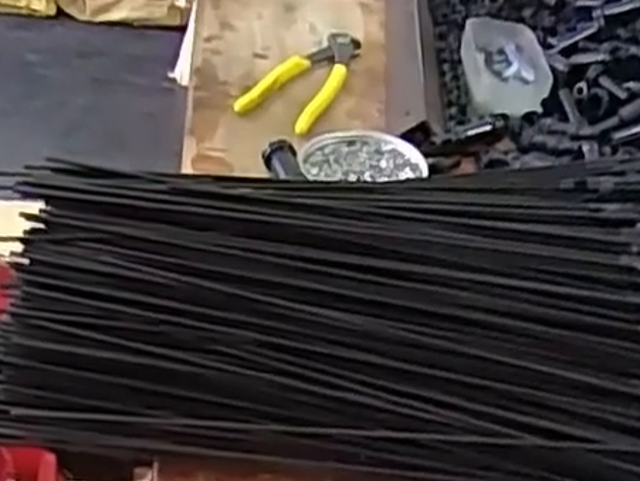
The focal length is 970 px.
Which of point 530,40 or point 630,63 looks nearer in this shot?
point 630,63

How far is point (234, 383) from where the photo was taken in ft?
1.507

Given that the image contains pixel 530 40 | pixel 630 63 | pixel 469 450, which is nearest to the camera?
pixel 469 450

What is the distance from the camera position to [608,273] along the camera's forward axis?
471 millimetres

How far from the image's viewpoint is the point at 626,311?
459 millimetres

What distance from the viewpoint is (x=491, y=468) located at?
45.2 centimetres

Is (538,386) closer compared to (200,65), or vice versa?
(538,386)

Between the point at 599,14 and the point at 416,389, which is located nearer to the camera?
the point at 416,389

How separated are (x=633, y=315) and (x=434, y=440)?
11.0cm

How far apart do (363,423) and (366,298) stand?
0.059 m

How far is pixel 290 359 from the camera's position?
18.13 inches

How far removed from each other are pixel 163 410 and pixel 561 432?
18.4 cm

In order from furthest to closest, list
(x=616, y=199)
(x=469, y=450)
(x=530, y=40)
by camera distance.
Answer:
(x=530, y=40)
(x=616, y=199)
(x=469, y=450)

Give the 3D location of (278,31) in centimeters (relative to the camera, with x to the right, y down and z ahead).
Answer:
(-3.7, -18.9, 87.0)

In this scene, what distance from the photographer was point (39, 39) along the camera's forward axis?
232.5 cm

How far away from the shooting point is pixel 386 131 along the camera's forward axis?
0.727 meters

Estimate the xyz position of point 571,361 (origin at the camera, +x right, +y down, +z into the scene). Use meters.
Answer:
(0.117, 0.056, 0.457)

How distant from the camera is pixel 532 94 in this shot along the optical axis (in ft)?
2.523

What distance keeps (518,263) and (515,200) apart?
50mm

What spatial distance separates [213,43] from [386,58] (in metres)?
0.151

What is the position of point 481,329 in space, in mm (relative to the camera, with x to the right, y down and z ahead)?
(77, 42, 464)

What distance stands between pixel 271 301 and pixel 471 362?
9.9 cm

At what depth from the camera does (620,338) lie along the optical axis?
1.503 ft
